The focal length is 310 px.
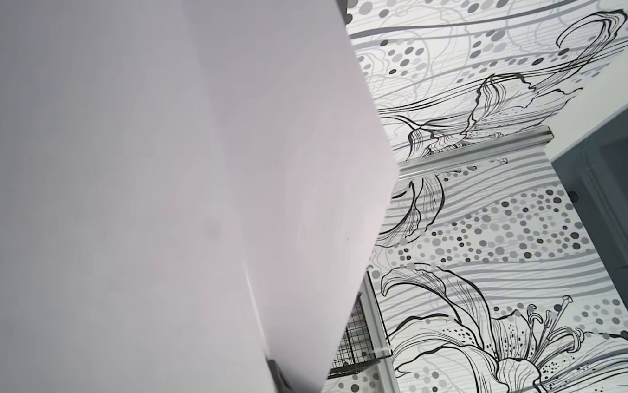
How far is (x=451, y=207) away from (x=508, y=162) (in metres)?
0.17

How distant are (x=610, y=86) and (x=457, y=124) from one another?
0.974 feet

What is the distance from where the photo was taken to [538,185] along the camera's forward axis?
2.590 ft

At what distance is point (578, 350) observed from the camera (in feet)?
2.15

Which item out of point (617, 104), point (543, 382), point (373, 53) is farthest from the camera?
point (617, 104)

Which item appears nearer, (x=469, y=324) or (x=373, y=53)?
(x=373, y=53)

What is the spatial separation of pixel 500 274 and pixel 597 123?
43.2 cm

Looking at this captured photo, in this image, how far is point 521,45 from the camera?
534 millimetres

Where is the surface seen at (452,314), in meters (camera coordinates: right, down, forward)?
(0.290, 0.238, 0.687)

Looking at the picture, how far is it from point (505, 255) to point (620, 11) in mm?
419

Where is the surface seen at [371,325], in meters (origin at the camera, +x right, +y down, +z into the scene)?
(0.117, 0.254, 0.649)

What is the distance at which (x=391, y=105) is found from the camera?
580 millimetres

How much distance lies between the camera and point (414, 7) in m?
0.42

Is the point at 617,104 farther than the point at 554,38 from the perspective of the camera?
Yes

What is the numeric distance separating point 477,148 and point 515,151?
0.322 ft

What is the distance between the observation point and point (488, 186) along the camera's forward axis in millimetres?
793

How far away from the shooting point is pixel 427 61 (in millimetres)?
511

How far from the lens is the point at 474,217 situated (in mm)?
767

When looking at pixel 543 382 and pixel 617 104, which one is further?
pixel 617 104

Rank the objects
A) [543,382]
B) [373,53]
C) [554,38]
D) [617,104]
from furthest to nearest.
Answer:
[617,104], [543,382], [554,38], [373,53]

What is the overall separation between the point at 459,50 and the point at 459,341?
0.51 metres

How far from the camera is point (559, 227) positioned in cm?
75.2

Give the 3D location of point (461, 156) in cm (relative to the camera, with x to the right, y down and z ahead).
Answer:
(34.3, -8.2, 80.5)
